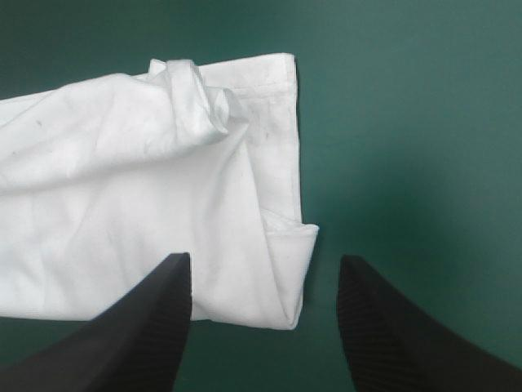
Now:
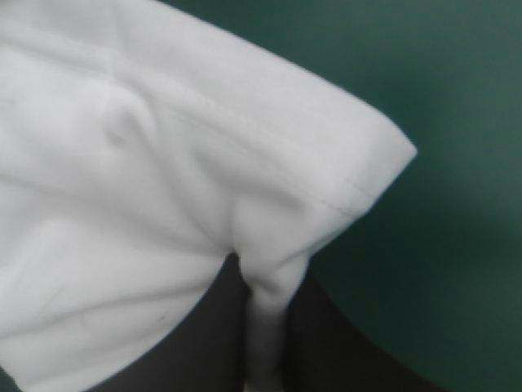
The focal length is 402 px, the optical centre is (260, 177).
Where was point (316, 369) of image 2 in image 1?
on the gripper
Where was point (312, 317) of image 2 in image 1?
on the gripper
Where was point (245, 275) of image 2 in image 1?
on the gripper
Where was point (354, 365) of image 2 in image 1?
on the gripper
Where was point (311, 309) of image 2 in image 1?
on the gripper
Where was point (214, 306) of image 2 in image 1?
on the gripper
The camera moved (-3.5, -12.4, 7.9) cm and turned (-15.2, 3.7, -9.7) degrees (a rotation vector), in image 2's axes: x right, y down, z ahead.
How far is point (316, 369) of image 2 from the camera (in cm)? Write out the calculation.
Match in image 1: it moves with the camera, so can't triangulate
Estimated depth: about 6.5 cm
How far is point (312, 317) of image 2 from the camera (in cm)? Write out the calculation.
Match in image 1: it moves with the camera, so can't triangulate
Estimated depth: about 8.4 cm
